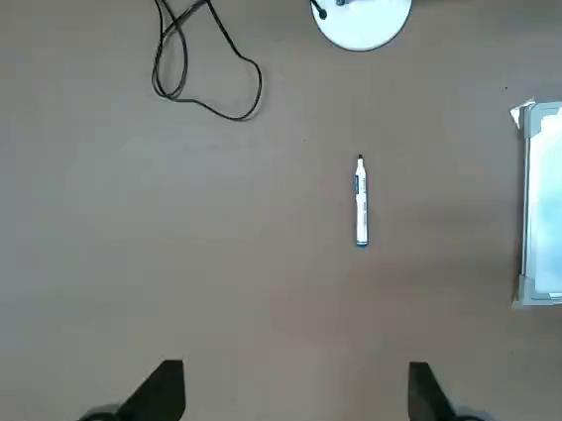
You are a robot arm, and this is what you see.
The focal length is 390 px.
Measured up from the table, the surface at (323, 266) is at 0.0 in.
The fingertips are 17.3 in off the table.
